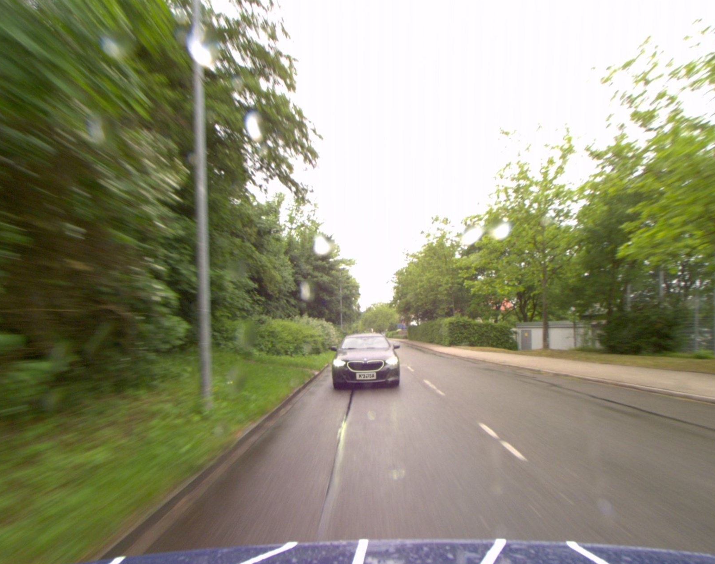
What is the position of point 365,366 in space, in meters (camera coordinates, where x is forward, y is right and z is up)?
(10.53, 0.22, -2.25)

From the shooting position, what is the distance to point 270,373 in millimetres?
12464

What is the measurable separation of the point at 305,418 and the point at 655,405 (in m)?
7.32

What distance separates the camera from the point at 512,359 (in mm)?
19254

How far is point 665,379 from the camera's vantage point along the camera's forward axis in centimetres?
1127

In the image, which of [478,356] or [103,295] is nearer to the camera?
[103,295]

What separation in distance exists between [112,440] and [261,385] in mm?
4742

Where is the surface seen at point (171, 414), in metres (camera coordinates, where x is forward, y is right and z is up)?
(6.81, -3.20, -2.29)

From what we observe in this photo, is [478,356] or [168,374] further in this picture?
[478,356]

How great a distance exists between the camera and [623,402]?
860 centimetres

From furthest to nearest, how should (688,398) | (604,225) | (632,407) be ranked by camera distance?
(604,225) → (688,398) → (632,407)

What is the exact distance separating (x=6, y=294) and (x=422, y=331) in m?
50.5

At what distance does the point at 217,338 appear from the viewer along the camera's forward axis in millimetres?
17573

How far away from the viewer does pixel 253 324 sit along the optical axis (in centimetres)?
1954

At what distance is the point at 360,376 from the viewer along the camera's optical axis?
10373mm

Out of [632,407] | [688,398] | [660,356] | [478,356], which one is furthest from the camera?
[478,356]

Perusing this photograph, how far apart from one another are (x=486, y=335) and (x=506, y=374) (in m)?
21.7

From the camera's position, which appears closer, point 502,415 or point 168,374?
point 502,415

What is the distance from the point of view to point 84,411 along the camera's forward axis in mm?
6463

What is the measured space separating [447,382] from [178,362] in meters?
8.05

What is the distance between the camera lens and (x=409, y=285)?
157 feet

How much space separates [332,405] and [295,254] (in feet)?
98.1

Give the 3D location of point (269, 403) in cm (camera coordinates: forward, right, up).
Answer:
(807, -180, -250)
